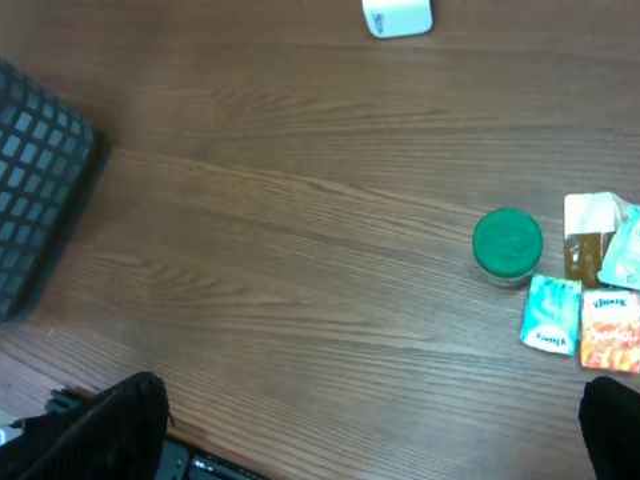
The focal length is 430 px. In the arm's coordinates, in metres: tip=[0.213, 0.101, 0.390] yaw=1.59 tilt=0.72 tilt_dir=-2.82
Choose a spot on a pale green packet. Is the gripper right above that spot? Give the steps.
Pale green packet: at (551, 314)
Spot straight below the gripper: (473, 360)
Gap right in the picture ~ 0.081 m
Gap up in the picture ~ 0.046 m
Picture right, in the arm's axes = (cos(yaw), sin(yaw)) = (cos(1.59), sin(1.59)) = (-0.019, 1.000)
Picture up, in the arm's axes = (-sin(yaw), cos(yaw)) = (-1.000, -0.019)
Move = gap right * picture right + gap up * picture up = 0.081 * (-0.019, 1.000) + 0.046 * (-1.000, -0.019) = (-0.048, 0.080) m
Target = tip + move = (0.213, 0.101) + (-0.048, 0.080) = (0.165, 0.181) m
Length of the move = sqrt((-0.048)**2 + 0.080**2) = 0.093 m
Lined up (within 0.02 m)? 0.093 >= 0.02, so no
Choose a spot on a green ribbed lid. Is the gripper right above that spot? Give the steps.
Green ribbed lid: at (507, 234)
Spot straight below the gripper: (473, 360)
Gap right in the picture ~ 0.042 m
Gap up in the picture ~ 0.119 m
Picture right, in the arm's axes = (cos(yaw), sin(yaw)) = (cos(1.59), sin(1.59)) = (-0.019, 1.000)
Picture up, in the arm's axes = (-sin(yaw), cos(yaw)) = (-1.000, -0.019)
Move = gap right * picture right + gap up * picture up = 0.042 * (-0.019, 1.000) + 0.119 * (-1.000, -0.019) = (-0.120, 0.040) m
Target = tip + move = (0.213, 0.101) + (-0.120, 0.040) = (0.093, 0.141) m
Length of the move = sqrt((-0.120)**2 + 0.040**2) = 0.126 m
Lined up (within 0.02 m)? 0.126 >= 0.02, so no
